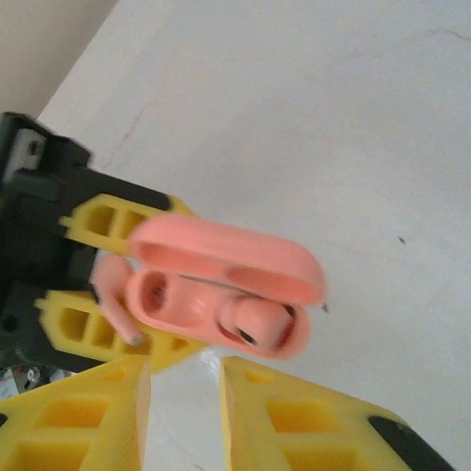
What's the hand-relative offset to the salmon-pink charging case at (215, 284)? right: 1 centimeter, up: 0 centimeters, forward: 4 centimeters
